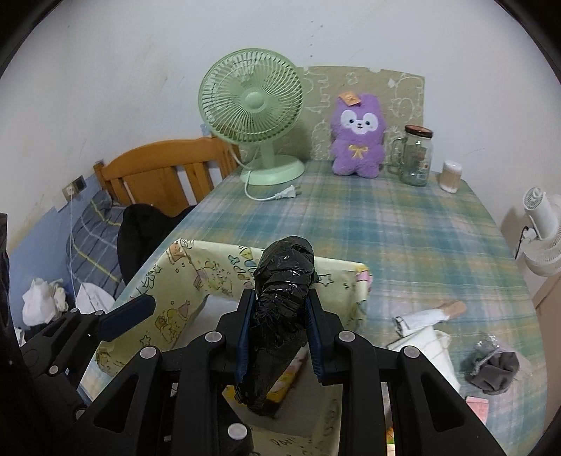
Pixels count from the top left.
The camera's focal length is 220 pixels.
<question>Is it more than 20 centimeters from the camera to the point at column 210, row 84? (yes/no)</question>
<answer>yes</answer>
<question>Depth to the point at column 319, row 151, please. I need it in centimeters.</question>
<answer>Looks like 58.8 centimeters.</answer>
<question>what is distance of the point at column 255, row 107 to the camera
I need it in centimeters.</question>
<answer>Its depth is about 35.5 centimeters.</answer>
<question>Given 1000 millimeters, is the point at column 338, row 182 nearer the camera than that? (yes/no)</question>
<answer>yes</answer>
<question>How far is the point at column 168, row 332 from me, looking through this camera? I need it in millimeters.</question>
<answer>Roughly 200 millimeters from the viewpoint.</answer>
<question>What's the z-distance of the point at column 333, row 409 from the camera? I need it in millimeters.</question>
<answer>151 millimeters or so.</answer>
